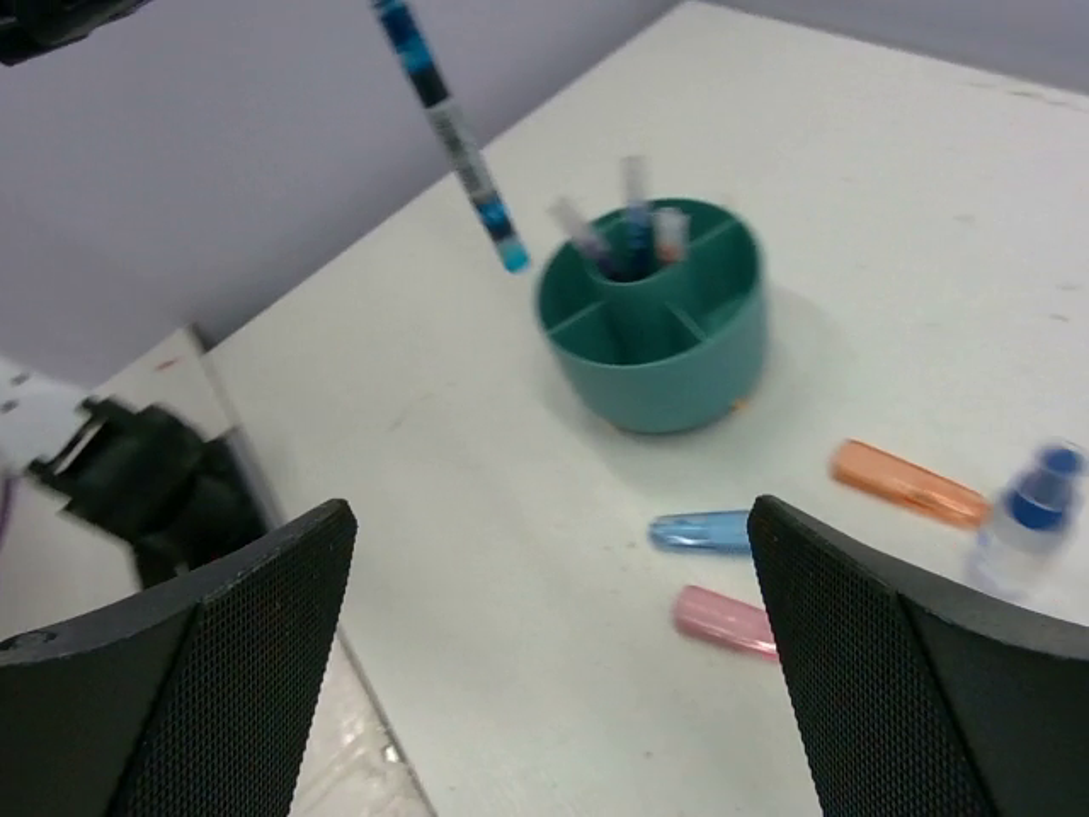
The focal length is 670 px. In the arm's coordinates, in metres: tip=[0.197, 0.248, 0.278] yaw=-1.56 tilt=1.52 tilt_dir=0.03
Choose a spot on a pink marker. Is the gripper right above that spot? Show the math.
Pink marker: pixel (727, 618)
Going straight down, the gripper lands at: (710, 736)
Error right in the image ~ 0.019 m
Error up in the image ~ 0.058 m
Image right, in the arm's axes = (cos(yaw), sin(yaw)) = (cos(-1.56), sin(-1.56)) = (0.011, -1.000)
Image up, in the arm's axes = (-sin(yaw), cos(yaw)) = (1.000, 0.011)
Move = error right * image right + error up * image up = 0.019 * (0.011, -1.000) + 0.058 * (1.000, 0.011) = (0.058, -0.018) m
New position = tip + move = (0.197, 0.248) + (0.058, -0.018) = (0.255, 0.230) m
Distance to move = sqrt(0.058**2 + (-0.018)**2) = 0.061 m
Lined up (within 0.02 m)? 0.061 >= 0.02, so no
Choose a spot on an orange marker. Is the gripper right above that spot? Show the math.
Orange marker: pixel (907, 482)
Going straight down, the gripper lands at: (710, 736)
Error right in the image ~ 0.132 m
Error up in the image ~ 0.125 m
Image right, in the arm's axes = (cos(yaw), sin(yaw)) = (cos(-1.56), sin(-1.56)) = (0.011, -1.000)
Image up, in the arm's axes = (-sin(yaw), cos(yaw)) = (1.000, 0.011)
Move = error right * image right + error up * image up = 0.132 * (0.011, -1.000) + 0.125 * (1.000, 0.011) = (0.126, -0.131) m
New position = tip + move = (0.197, 0.248) + (0.126, -0.131) = (0.323, 0.117) m
Distance to move = sqrt(0.126**2 + (-0.131)**2) = 0.182 m
Lined up (within 0.02 m)? 0.182 >= 0.02, so no
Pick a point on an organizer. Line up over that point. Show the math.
Organizer: pixel (664, 383)
Going straight down, the gripper lands at: (710, 736)
Error right in the image ~ 0.007 m (as if seen from straight overhead; perspective puts the point's pixel left of the landing spot)
Error up in the image ~ 0.179 m
Image right, in the arm's axes = (cos(yaw), sin(yaw)) = (cos(-1.56), sin(-1.56)) = (0.011, -1.000)
Image up, in the arm's axes = (-sin(yaw), cos(yaw)) = (1.000, 0.011)
Move = error right * image right + error up * image up = 0.007 * (0.011, -1.000) + 0.179 * (1.000, 0.011) = (0.179, -0.005) m
New position = tip + move = (0.197, 0.248) + (0.179, -0.005) = (0.376, 0.243) m
Distance to move = sqrt(0.179**2 + (-0.005)**2) = 0.179 m
Already lined up (within 0.02 m)? 0.179 >= 0.02, so no
